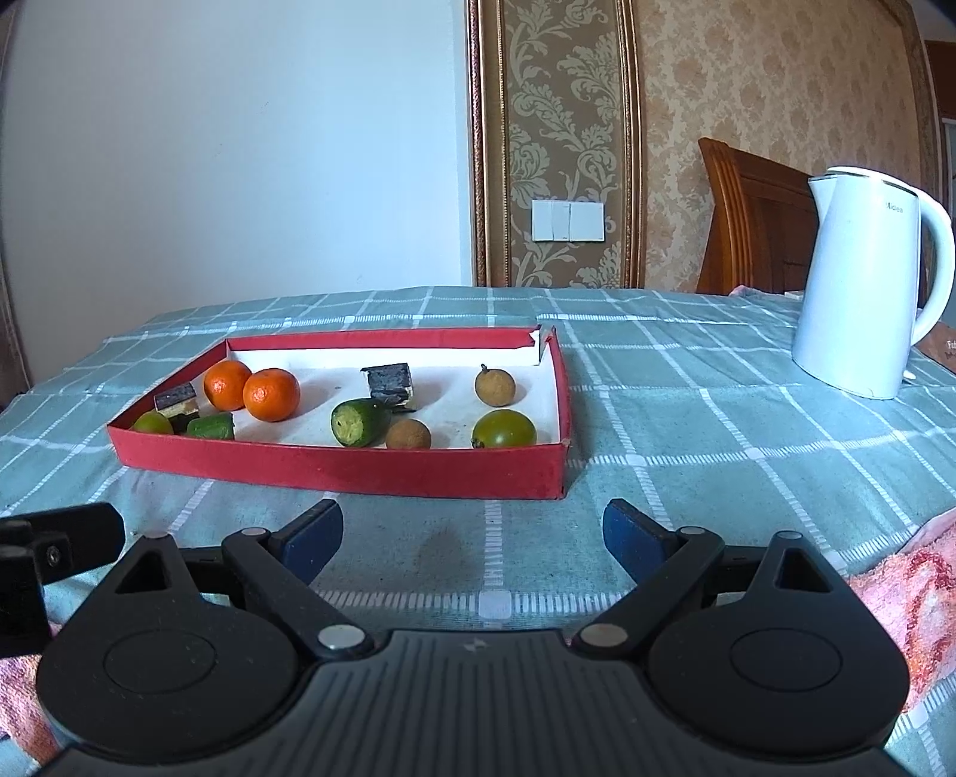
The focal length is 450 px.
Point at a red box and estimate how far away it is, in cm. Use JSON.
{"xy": [466, 473], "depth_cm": 22.3}
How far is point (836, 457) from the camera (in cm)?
24.4
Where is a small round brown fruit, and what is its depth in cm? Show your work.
Pixel: (493, 384)
Edges: (474, 382), (515, 393)
Size in the image = sqrt((515 - 474)^2 + (393 - 382)^2) = 42 px
Real size ≈ 3.0 cm
Depth = focal length * real size / size in the image = 450 * 3.0 / 42 = 32.1 cm
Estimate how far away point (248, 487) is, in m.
0.24
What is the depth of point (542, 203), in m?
0.87
